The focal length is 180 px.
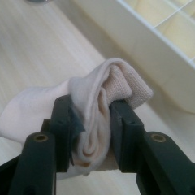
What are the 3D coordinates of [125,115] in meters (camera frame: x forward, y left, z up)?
(0.081, -0.012, -0.008)

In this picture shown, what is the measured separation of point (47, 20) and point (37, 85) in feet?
0.372

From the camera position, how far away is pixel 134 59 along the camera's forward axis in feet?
0.806

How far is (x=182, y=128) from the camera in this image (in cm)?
23.1

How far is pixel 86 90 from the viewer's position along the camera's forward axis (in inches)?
3.47

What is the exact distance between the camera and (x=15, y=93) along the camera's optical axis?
0.767 feet

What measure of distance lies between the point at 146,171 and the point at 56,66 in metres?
0.211

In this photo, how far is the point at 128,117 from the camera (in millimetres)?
79

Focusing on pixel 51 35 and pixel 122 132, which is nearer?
pixel 122 132

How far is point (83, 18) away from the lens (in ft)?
0.913

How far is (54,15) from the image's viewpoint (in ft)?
0.914

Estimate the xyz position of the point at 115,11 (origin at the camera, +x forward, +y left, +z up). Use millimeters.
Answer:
(206, -20, 99)

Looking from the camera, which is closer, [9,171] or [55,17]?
[9,171]

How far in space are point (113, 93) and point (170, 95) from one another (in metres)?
0.156

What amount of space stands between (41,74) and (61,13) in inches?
4.39

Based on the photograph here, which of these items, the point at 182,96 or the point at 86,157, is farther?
the point at 182,96

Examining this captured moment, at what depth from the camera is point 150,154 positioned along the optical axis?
0.211 feet
